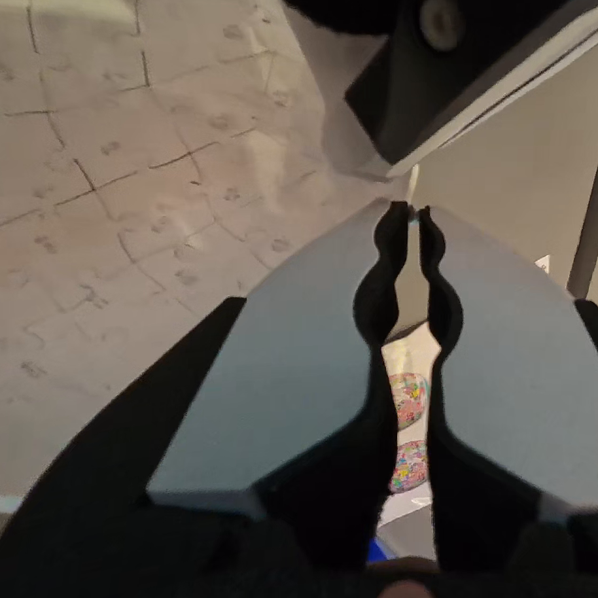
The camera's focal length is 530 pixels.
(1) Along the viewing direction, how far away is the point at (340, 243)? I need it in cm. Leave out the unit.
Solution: 11
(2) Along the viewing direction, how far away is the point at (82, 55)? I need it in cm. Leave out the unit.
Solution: 15
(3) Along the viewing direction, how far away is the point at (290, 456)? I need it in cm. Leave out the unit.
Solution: 7
